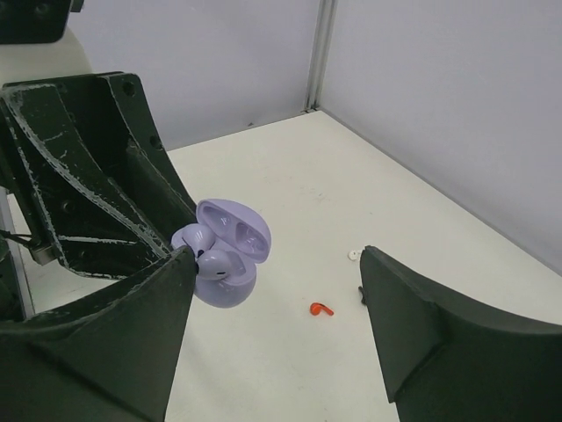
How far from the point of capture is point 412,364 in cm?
9.4

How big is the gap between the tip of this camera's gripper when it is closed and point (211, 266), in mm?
33

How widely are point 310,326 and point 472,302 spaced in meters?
0.39

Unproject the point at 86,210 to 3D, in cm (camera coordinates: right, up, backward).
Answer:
(-10.6, 0.2, -18.4)

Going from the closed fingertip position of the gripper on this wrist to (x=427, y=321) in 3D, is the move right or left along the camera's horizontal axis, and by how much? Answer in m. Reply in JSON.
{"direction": "right", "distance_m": 0.037}

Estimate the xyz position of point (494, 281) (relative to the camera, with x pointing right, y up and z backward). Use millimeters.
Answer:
(339, -109, -541)

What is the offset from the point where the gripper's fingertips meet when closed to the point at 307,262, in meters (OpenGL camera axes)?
(0.041, -0.058, -0.380)

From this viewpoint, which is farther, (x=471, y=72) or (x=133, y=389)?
(x=471, y=72)

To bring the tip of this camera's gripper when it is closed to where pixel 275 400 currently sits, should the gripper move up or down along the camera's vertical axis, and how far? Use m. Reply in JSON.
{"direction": "down", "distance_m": 0.193}

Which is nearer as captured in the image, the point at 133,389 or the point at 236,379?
the point at 133,389

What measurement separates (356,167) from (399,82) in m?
0.20

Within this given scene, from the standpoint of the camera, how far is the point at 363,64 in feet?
2.55

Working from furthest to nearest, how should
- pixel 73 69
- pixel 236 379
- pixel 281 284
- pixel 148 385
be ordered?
pixel 281 284 → pixel 236 379 → pixel 73 69 → pixel 148 385

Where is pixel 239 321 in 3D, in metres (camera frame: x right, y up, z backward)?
(-0.056, -0.141, -0.446)

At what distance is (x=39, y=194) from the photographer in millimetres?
170

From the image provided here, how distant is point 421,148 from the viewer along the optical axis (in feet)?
2.40

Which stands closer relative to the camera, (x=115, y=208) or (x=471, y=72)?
(x=115, y=208)

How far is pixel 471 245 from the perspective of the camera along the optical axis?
0.59m

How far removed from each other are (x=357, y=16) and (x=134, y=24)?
18.15 inches

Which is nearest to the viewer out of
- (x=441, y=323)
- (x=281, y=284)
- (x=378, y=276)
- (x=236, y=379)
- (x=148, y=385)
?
(x=441, y=323)

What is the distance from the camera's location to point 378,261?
0.416ft

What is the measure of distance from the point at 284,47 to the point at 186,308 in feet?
2.61

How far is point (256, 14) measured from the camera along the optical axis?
71.3 cm

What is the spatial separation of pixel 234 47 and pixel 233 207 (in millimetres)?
665

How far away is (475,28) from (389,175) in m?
0.29

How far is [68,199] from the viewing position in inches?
7.11

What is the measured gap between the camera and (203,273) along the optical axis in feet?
0.52
